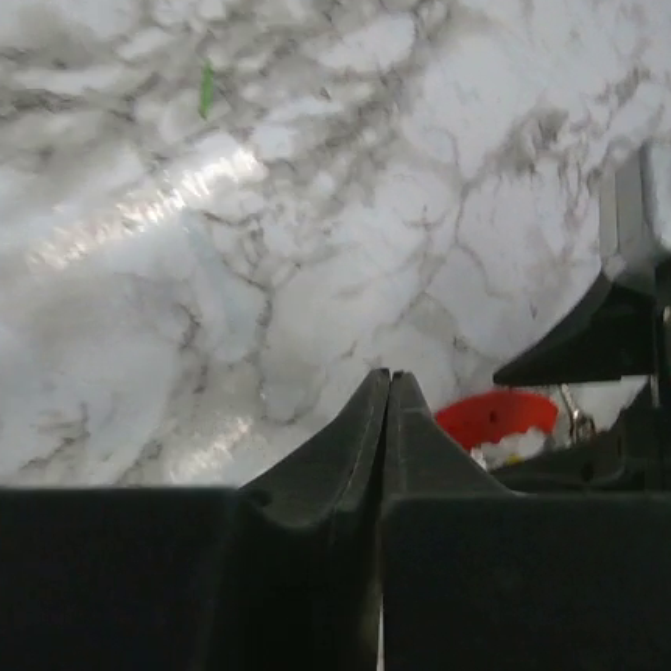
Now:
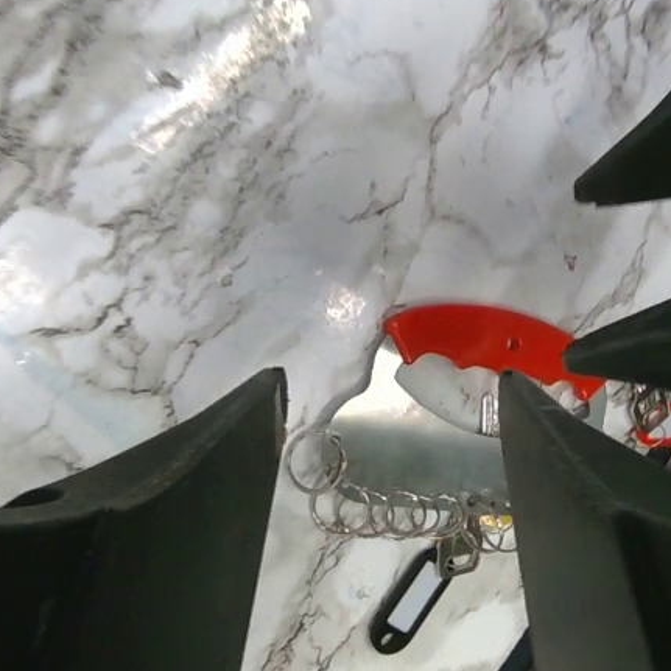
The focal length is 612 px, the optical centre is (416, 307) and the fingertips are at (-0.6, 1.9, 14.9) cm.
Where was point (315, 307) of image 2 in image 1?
[377, 277]
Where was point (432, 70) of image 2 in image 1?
[469, 153]
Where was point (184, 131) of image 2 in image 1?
[325, 126]
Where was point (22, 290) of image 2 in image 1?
[203, 182]
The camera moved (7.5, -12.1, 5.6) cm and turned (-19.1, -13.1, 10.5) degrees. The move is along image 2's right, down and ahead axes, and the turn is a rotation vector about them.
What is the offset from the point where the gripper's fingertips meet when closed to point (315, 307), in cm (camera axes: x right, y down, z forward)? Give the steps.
Match in image 1: (377, 277)
Lens distortion: small
Without the rotation = (377, 277) rotated by (19.1, 13.1, -10.5) degrees = (495, 55)
Parallax in y = 55 - 307 = -252 px
Pixels from centre = 55 - 307 = -252 px
Depth = (focal length × move down - pixels from centre × move ahead) / parallax = (612 × (-12.1) - (-252) × 5.6) / (-252) = (-7405.2 - (-1411.2)) / (-252) = -5994 / (-252) = 23.8 cm
Right of the camera = (x - centre x) × depth / focal length = (315 - 416) × 23.8 / 612 = -3.9 cm
Down from the camera = (y - centre y) × depth / focal length = (307 - 307) × 23.8 / 612 = 0.0 cm
Offset = (right, down, depth) - fingertips = (-3.9, 0.0, 23.8) - (-0.6, 1.9, 14.9) = (-3.3, -1.9, 8.9) cm
Between the fingers? no
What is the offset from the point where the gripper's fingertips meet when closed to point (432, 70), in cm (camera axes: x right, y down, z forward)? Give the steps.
Match in image 1: (469, 153)
Lens distortion: small
Without the rotation = (469, 153) rotated by (19.1, 13.1, -10.5) degrees = (580, -132)
Parallax in y = -132 - 70 = -202 px
Pixels from centre = -132 - 307 = -439 px
Depth = (focal length × move down - pixels from centre × move ahead) / parallax = (612 × (-12.1) - (-439) × 5.6) / (-202) = (-7405.2 - (-2458.4)) / (-202) = -4946.8 / (-202) = 24.5 cm
Right of the camera = (x - centre x) × depth / focal length = (432 - 416) × 24.5 / 612 = 0.6 cm
Down from the camera = (y - centre y) × depth / focal length = (70 - 307) × 24.5 / 612 = -9.5 cm
Offset = (right, down, depth) - fingertips = (0.6, -9.5, 24.5) - (-0.6, 1.9, 14.9) = (1.2, -11.4, 9.6) cm
Between the fingers? no
